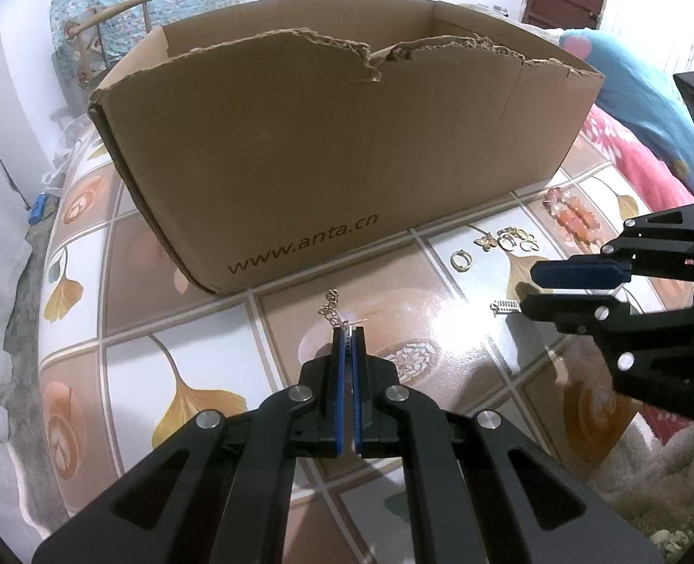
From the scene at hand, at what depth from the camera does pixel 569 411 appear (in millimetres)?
113

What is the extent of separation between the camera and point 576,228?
0.589 feet

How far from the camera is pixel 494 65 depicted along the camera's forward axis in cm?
8.6

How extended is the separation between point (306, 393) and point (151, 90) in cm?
9.5

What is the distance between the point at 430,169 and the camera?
0.129 m

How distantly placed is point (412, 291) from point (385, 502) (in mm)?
103

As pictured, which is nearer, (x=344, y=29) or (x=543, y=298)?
(x=543, y=298)

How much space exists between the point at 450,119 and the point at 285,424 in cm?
12.7

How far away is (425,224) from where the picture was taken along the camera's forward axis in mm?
173

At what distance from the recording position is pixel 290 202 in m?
0.111

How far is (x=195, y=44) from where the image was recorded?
0.168 meters

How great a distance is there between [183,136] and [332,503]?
0.461ft

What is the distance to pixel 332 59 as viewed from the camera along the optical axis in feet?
0.222

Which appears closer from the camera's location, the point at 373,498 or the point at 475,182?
the point at 373,498

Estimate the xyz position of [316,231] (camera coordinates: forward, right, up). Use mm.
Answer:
(133, -14, 23)

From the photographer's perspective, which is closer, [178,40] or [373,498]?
[373,498]

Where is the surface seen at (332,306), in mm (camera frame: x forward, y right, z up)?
(143, -7, -12)
